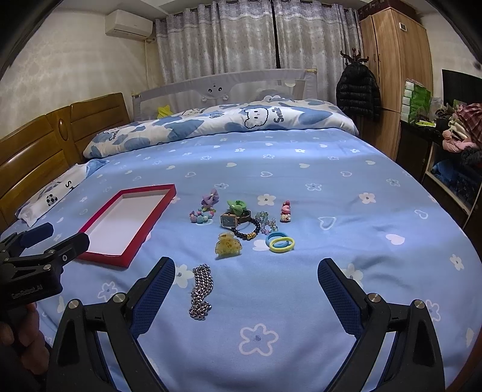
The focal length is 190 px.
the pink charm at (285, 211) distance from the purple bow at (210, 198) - 0.168 m
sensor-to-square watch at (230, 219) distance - 0.346 m
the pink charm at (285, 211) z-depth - 0.367 m
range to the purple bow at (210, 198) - 0.417 m
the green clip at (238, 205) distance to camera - 0.393 m
